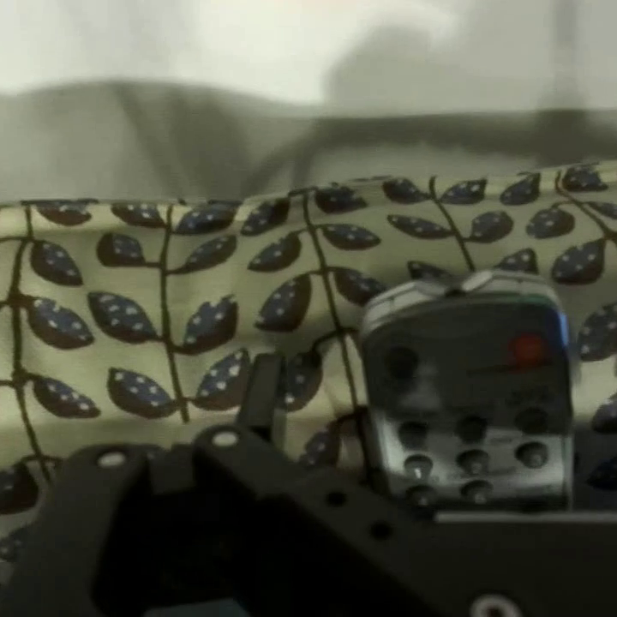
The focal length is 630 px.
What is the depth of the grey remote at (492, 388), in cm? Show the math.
Real size ≈ 4.7 cm
Endpoints: (367, 392), (572, 386)
Apparent size = √((572 − 367)² + (392 − 386)²) = 205 px
Distance from the camera = focal length × real size ÷ apparent size = 630 × 4.7 ÷ 205 = 14.4 cm
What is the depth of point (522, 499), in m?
0.162
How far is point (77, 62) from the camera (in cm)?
24.7
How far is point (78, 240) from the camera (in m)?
0.179
